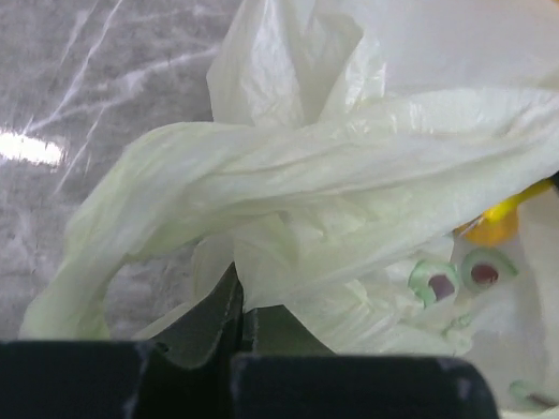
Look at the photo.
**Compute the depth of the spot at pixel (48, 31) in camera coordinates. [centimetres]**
23.3 centimetres

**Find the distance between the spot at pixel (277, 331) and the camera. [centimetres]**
8.6 centimetres

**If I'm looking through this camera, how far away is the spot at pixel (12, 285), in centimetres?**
21.9 centimetres

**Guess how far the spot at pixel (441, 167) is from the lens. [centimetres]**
22.2 centimetres

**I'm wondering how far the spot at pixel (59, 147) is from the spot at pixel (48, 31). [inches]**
2.6 inches

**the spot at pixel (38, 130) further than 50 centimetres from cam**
no

